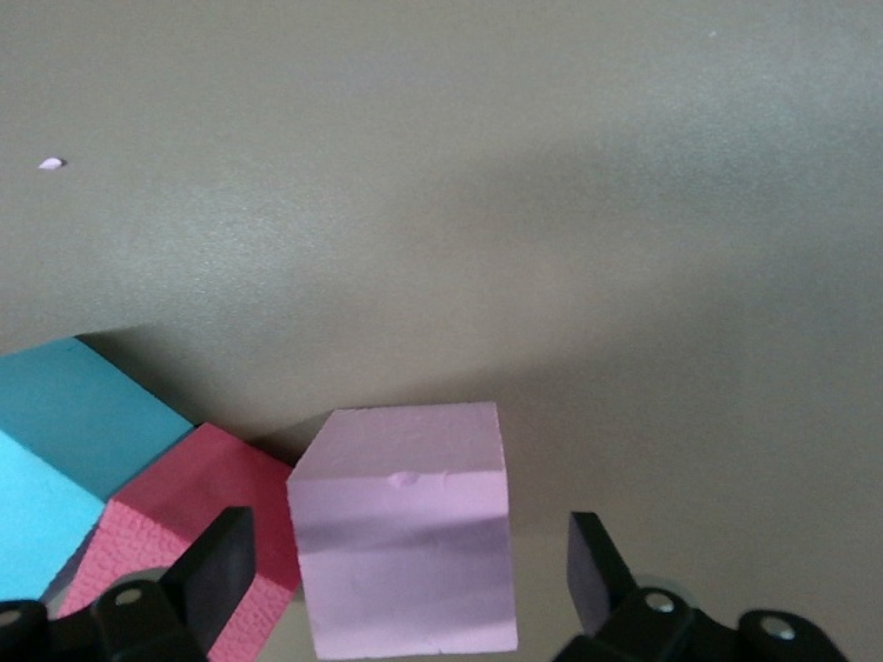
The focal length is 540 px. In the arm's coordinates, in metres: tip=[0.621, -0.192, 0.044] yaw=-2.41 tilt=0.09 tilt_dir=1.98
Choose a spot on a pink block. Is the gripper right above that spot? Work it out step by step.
Pink block: pixel (400, 497)
Going straight down, the gripper lands at: (412, 539)
Offset right in the image ≈ -0.002 m
Offset up in the image ≈ 0.018 m
Image right, in the arm's axes = (cos(yaw), sin(yaw)) = (cos(-2.41), sin(-2.41)) = (-0.744, -0.668)
Image up, in the arm's axes = (-sin(yaw), cos(yaw)) = (0.668, -0.744)
Move = offset right × image right + offset up × image up = -0.002 × (-0.744, -0.668) + 0.018 × (0.668, -0.744) = (0.014, -0.012) m
New position = tip + move = (0.621, -0.192) + (0.014, -0.012) = (0.635, -0.204) m
Length of the move = √(0.014² + (-0.012)²) = 0.018 m
Lined up (within 0.02 m)? 0.018 < 0.02, so yes
